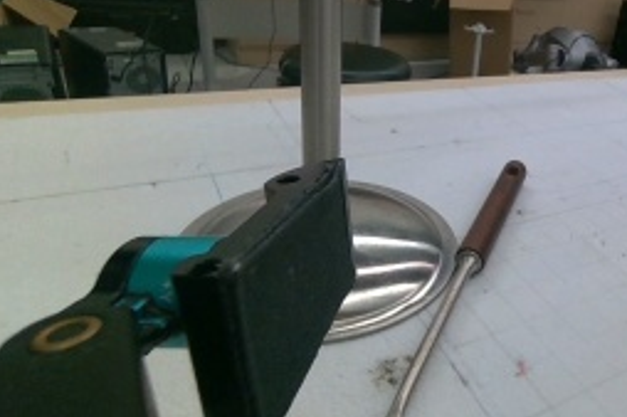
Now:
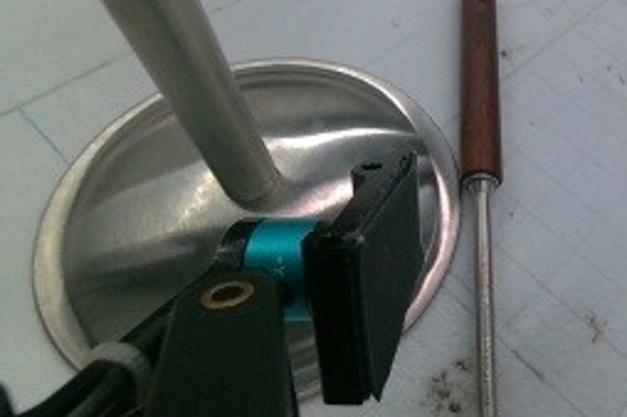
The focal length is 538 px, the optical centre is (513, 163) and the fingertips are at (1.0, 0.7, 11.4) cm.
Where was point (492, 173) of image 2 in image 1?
[479, 254]
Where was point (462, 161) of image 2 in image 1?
[460, 246]
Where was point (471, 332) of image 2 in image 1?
[424, 343]
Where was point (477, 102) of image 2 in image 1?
[485, 217]
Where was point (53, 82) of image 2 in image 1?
[236, 168]
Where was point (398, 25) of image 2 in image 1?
[452, 185]
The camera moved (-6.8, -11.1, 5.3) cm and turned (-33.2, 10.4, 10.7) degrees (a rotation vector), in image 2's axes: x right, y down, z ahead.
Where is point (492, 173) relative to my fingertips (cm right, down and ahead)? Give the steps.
Same point in image 1: (479, 254)
Lens distortion: small
With the camera's turn undone = (479, 254) rotated by (33.2, -10.4, -10.7) degrees = (358, -57)
Parallax in y = -57 − 173 = -230 px
Pixels from centre = -57 − 163 = -220 px
Depth = (focal length × move down − pixels from centre × move ahead) / parallax = (538 × (-11.1) − (-220) × 5.3) / (-230) = (-5971.8 − (-1166)) / (-230) = -4805.8 / (-230) = 20.9 cm
Right of the camera = (x − centre x) × depth / focal length = (492 − 513) × 20.9 / 538 = -0.8 cm
Down from the camera = (y − centre y) × depth / focal length = (173 − 163) × 20.9 / 538 = 0.4 cm
Offset = (right, down, depth) − fingertips = (-0.8, 0.4, 20.9) − (1.0, 0.7, 11.4) = (-1.8, -0.3, 9.5) cm
Would the fingertips close on that exact spot? no
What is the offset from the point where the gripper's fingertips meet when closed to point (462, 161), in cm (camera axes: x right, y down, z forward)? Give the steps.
Same point in image 1: (460, 246)
Lens distortion: small
With the camera's turn undone = (460, 246) rotated by (33.2, -10.4, -10.7) degrees = (334, -63)
Parallax in y = -63 − 161 = -224 px
Pixels from centre = -63 − 163 = -226 px
Depth = (focal length × move down − pixels from centre × move ahead) / parallax = (538 × (-11.1) − (-226) × 5.3) / (-224) = (-5971.8 − (-1197.8)) / (-224) = -4774 / (-224) = 21.3 cm
Right of the camera = (x − centre x) × depth / focal length = (462 − 513) × 21.3 / 538 = -2.0 cm
Down from the camera = (y − centre y) × depth / focal length = (161 − 163) × 21.3 / 538 = -0.1 cm
Offset = (right, down, depth) − fingertips = (-2.0, -0.1, 21.3) − (1.0, 0.7, 11.4) = (-3.0, -0.8, 9.9) cm
Would the fingertips close on that exact spot? no
